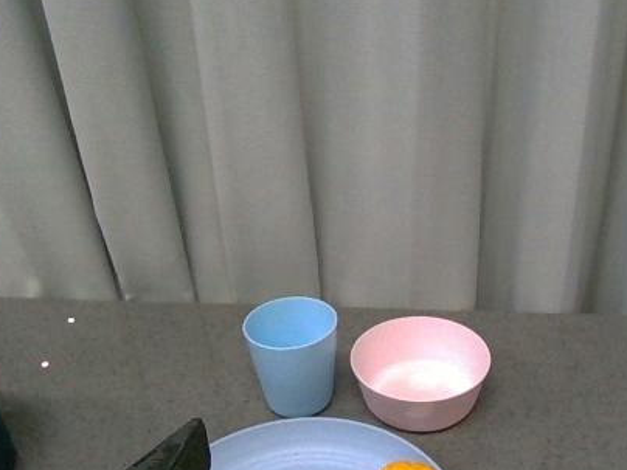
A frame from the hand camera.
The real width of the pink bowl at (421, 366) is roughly 11.4 centimeters.
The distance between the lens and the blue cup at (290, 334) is 55.1 centimeters.
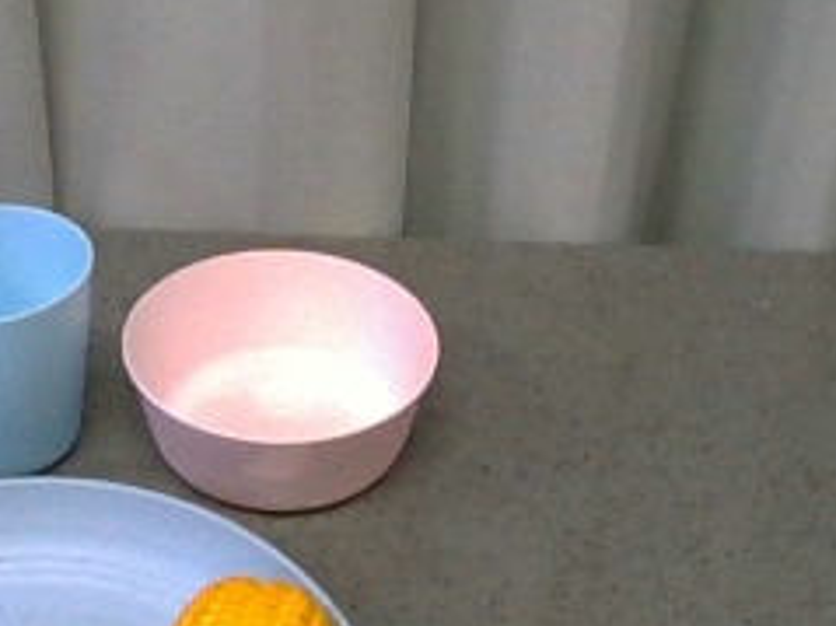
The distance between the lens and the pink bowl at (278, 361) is 58.5 centimeters.
